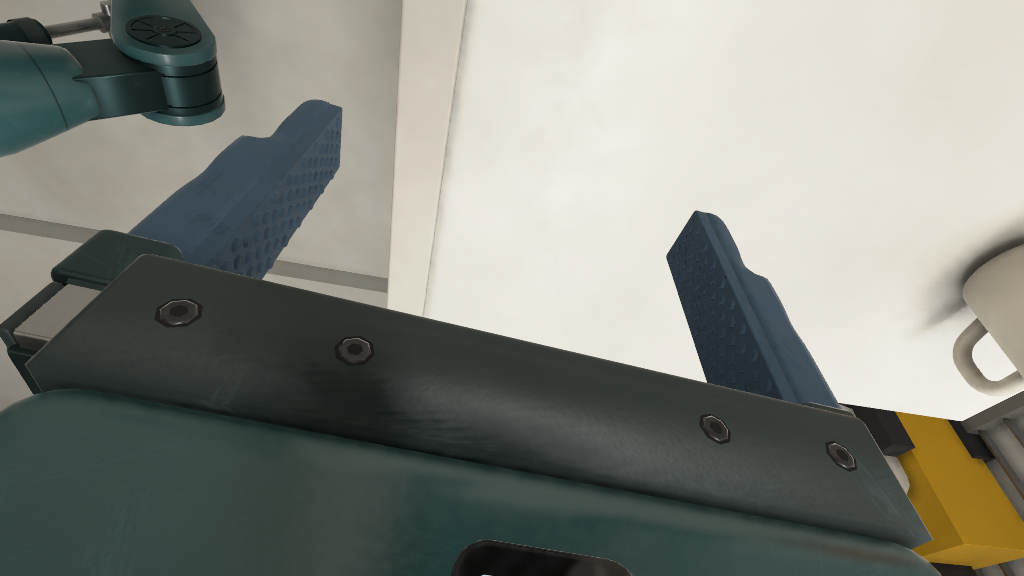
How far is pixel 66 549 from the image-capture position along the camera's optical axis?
3.7cm

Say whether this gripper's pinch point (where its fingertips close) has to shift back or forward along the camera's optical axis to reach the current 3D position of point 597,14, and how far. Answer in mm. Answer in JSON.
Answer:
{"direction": "forward", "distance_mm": 77}

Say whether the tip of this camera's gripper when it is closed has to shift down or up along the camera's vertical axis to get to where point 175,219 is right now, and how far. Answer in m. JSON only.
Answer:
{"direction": "down", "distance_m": 0.019}

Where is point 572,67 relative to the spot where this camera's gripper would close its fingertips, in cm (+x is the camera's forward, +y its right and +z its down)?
(9.5, 2.9, -8.2)

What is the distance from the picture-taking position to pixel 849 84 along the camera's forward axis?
24.7 cm

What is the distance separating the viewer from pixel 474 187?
0.301 meters

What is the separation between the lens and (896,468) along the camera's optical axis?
1837 mm

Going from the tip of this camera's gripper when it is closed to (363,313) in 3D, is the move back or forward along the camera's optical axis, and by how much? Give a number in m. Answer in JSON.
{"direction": "back", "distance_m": 0.085}

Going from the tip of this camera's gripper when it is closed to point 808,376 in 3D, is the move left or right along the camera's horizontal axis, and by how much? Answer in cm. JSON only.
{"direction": "right", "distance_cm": 6.2}

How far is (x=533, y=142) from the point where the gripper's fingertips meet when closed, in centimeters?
13.8

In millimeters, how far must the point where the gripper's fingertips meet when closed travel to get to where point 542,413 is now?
101

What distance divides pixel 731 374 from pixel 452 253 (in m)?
0.254

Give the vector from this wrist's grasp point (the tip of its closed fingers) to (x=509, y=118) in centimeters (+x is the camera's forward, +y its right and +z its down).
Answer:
(11.7, -0.4, -6.4)

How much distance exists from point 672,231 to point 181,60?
23.13 inches

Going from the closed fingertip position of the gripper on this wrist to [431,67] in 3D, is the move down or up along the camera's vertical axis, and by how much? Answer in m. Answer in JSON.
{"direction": "up", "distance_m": 0.081}

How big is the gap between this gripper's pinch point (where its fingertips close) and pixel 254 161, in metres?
0.075

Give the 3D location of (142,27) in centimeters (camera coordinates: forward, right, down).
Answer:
(55.5, -43.2, -30.5)

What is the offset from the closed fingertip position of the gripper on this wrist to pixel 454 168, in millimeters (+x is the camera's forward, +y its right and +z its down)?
(142, -38, -42)

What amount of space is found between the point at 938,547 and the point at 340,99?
240.0 cm

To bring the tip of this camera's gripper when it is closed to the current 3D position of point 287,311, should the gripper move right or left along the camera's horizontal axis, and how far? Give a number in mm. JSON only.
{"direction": "left", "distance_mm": 31}
